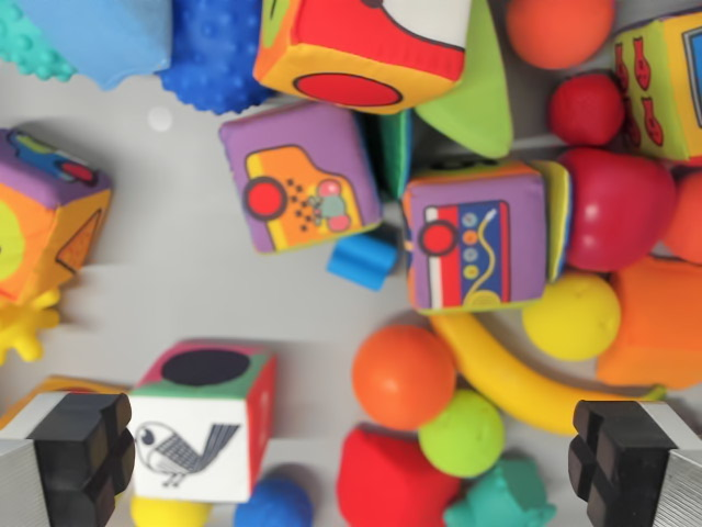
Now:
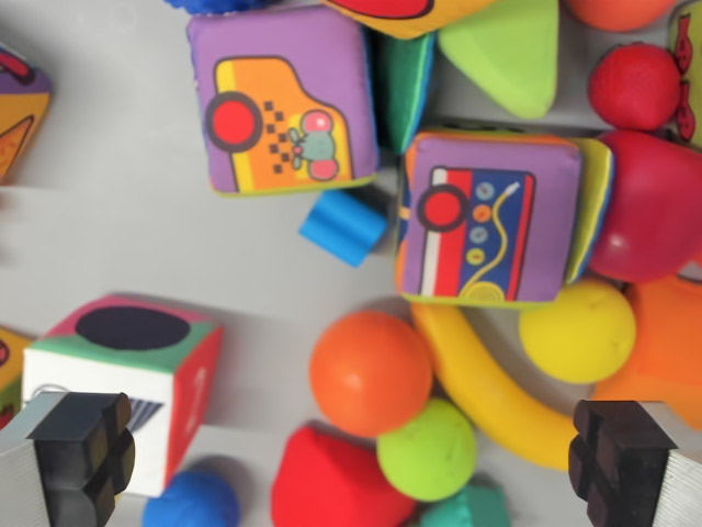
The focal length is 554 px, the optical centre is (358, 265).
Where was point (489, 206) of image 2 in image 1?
[475, 231]
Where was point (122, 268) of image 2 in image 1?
[186, 319]
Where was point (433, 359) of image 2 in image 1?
[454, 357]
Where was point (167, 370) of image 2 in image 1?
[239, 397]
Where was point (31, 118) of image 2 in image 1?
[99, 211]
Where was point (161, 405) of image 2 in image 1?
[239, 426]
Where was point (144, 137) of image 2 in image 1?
[190, 211]
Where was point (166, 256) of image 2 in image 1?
[221, 303]
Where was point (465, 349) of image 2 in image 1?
[479, 345]
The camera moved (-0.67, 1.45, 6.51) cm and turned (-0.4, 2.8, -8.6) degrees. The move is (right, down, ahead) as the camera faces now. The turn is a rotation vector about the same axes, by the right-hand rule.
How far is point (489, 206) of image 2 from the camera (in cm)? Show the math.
Same point in image 1: (475, 231)
Lens distortion: small
Corrected for the turn = (475, 231) rotated by (0.4, -2.8, 8.6) degrees = (451, 243)
Shift in x = 451 - 489 = -38 px
Pixels from centre = 451 - 358 = 93 px
Depth = (focal length × move right - pixels from centre × move ahead) / shift = (554 × (-0.67) - 93 × 6.51) / (-38) = (-371.18 - 605.43) / (-38) = -976.61 / (-38) = 25.7 cm
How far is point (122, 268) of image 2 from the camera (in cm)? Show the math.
Same point in image 1: (186, 319)
Lens distortion: small
Corrected for the turn = (186, 319) rotated by (0.4, -2.8, 8.6) degrees = (150, 287)
Shift in x = 150 - 122 = 28 px
Pixels from centre = 150 - 358 = -208 px
Depth = (focal length × move right - pixels from centre × move ahead) / shift = (554 × (-0.67) - (-208) × 6.51) / 28 = (-371.18 - (-1354.08)) / 28 = 982.9 / 28 = 35.1 cm
